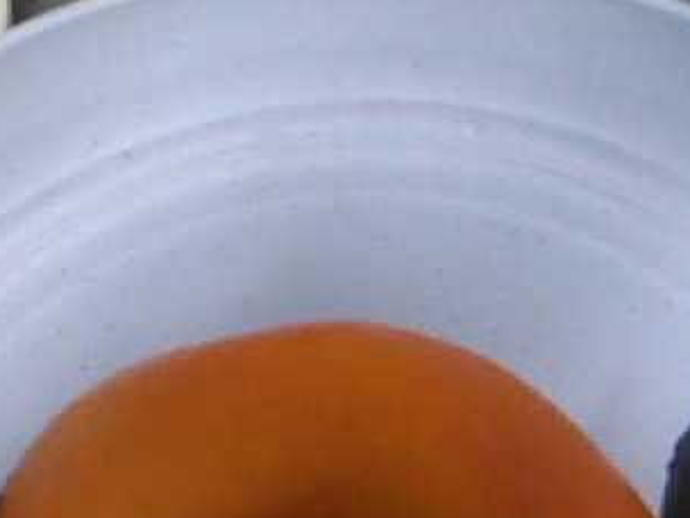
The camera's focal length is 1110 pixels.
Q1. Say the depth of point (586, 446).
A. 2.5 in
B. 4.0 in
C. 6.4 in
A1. B.

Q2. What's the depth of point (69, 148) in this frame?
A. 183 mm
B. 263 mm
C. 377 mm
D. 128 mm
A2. A.

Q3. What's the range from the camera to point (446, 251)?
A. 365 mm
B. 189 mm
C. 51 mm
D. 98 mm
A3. B.

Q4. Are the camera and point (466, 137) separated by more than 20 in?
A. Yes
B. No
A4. B.

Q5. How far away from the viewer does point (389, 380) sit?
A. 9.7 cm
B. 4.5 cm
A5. A.

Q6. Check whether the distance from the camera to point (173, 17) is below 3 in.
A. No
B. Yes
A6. A.

